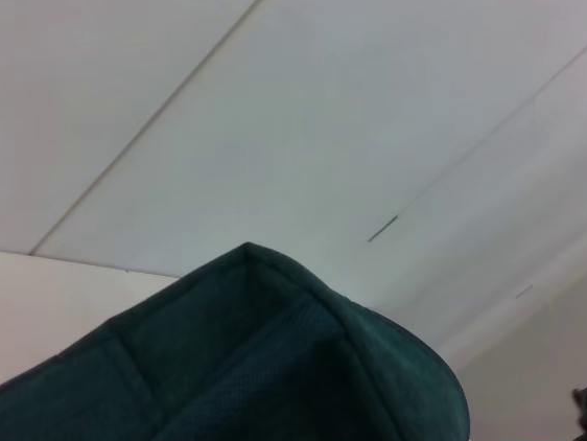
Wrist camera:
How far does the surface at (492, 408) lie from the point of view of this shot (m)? 1.667 metres
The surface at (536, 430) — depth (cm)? 162.4 centimetres
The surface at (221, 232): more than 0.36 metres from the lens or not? yep
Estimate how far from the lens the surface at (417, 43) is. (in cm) 47.7 centimetres
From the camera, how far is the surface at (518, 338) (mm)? 1659 millimetres
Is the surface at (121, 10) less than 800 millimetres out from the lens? yep
